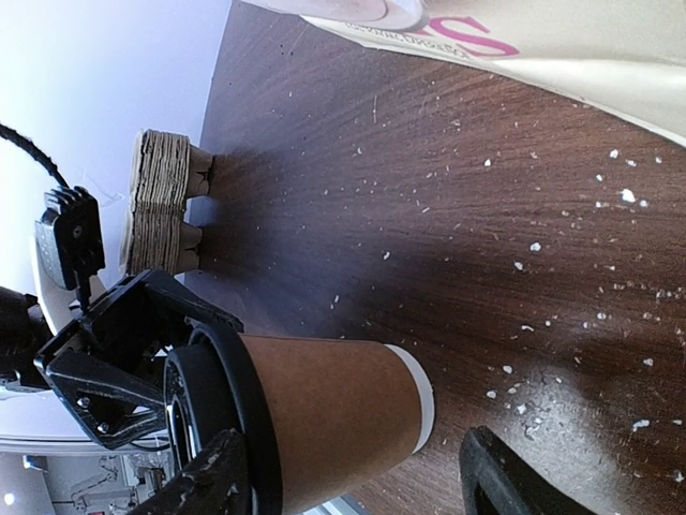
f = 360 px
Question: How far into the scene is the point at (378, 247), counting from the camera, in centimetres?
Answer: 19.5 cm

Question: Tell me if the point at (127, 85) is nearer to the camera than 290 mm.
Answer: No

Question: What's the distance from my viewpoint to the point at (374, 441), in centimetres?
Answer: 13.3 cm

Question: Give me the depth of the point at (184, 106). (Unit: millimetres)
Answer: 629 mm

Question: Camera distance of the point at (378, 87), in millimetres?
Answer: 204 mm

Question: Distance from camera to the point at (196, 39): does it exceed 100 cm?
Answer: No

